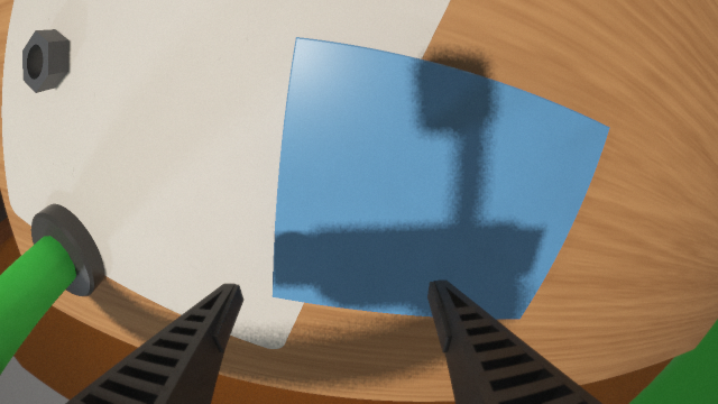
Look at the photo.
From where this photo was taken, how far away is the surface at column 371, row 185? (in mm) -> 152 mm
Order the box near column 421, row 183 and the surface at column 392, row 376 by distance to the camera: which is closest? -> the box near column 421, row 183
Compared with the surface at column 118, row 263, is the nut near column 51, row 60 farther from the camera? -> no
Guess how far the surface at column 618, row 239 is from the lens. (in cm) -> 19.7 cm
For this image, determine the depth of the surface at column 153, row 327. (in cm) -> 23.4 cm
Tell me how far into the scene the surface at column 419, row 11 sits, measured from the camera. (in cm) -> 13.3 cm
